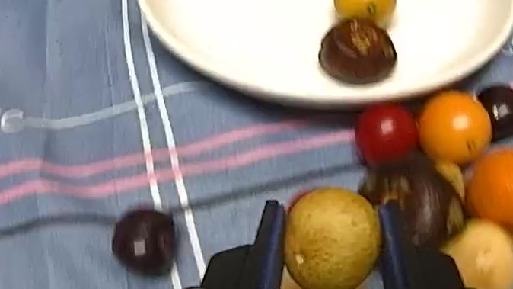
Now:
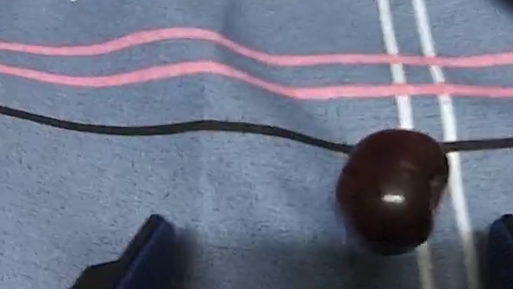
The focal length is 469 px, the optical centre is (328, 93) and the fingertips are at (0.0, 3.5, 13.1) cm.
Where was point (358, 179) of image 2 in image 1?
[121, 241]
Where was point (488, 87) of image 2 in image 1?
[208, 163]
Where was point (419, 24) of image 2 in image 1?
[164, 127]
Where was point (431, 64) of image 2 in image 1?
[171, 154]
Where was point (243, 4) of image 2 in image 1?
[56, 135]
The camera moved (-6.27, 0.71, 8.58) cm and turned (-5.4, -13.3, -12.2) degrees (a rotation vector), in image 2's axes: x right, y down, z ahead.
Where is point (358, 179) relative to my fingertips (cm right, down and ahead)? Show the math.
In image 1: (121, 241)
Lens distortion: too large to triangulate
Depth ≈ 11.4 cm
Right of the camera = (x − centre x) × depth / focal length = (358 − 328) × 11.4 / 469 = 0.7 cm
Down from the camera = (y − centre y) × depth / focal length = (179 − 93) × 11.4 / 469 = 2.1 cm
From the fingertips = (right, down, depth) − fingertips = (0.7, 2.1, 11.4) − (0.0, 3.5, 13.1) = (0.7, -1.4, -1.7) cm
Between the fingers? maybe
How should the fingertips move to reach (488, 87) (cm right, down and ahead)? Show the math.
In image 1: (208, 163)
Lens distortion: small
Without the rotation = (208, 163) rotated by (5.4, 13.3, 12.2) degrees = (312, 102)
Shift in x = 312 − 488 = -176 px
Pixels from centre = 312 − 328 = -16 px
Depth = (focal length × move right − pixels from centre × move ahead) / shift = (469 × (-6.27) − (-16) × 8.58) / (-176) = (-2940.63 − (-137.28)) / (-176) = -2803.35 / (-176) = 15.9 cm
Right of the camera ≈ 5.6 cm
Down from the camera ≈ -0.2 cm
From the fingertips = (right, down, depth) − fingertips = (5.6, -0.2, 15.9) − (0.0, 3.5, 13.1) = (5.6, -3.7, 2.8) cm
Between the fingers? no
